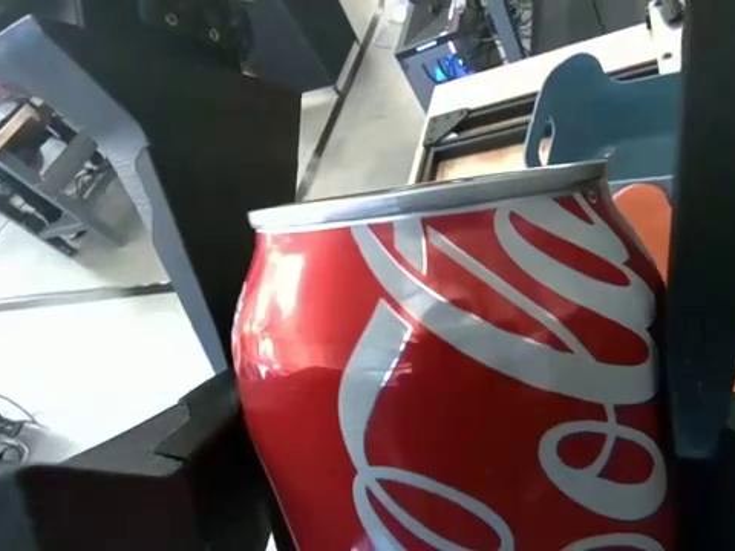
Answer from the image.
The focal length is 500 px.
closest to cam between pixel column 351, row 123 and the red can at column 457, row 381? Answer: the red can at column 457, row 381
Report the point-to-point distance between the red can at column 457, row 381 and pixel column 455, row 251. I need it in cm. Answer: 1.5 cm
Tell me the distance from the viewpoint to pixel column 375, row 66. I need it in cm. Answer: 292.8 cm
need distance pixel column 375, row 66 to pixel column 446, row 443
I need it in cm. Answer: 313.0 cm
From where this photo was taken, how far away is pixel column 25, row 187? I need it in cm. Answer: 301.5 cm
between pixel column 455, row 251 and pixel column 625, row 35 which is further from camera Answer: pixel column 625, row 35
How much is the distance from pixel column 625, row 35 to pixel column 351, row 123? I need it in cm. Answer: 216.2 cm
